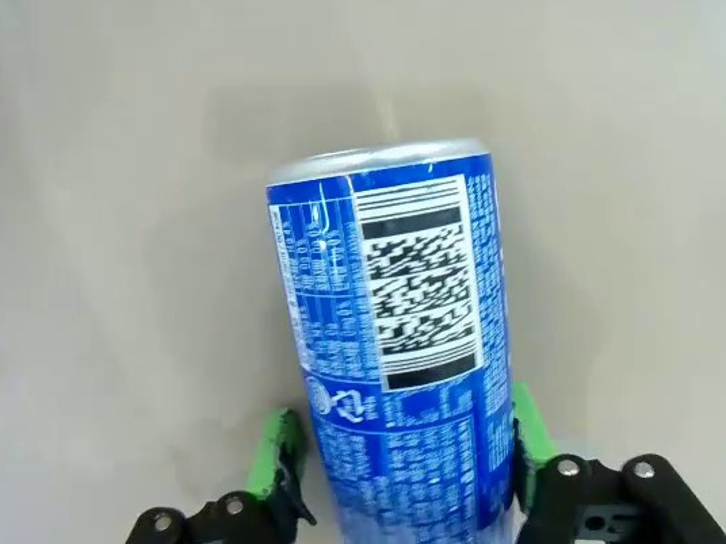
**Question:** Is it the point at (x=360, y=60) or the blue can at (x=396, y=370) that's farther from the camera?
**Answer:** The point at (x=360, y=60) is further.

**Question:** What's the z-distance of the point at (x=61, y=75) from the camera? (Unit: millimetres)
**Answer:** Somewhere near 125 millimetres.

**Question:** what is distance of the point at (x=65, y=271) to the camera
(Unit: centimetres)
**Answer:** Maybe 13.8 centimetres.

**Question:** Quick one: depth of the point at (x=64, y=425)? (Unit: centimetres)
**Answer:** That's 14.8 centimetres.

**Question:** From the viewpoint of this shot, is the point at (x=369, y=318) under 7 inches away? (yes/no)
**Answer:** Yes.

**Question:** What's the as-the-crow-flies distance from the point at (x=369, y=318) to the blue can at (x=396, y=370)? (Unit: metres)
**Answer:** Looks like 0.012 metres.

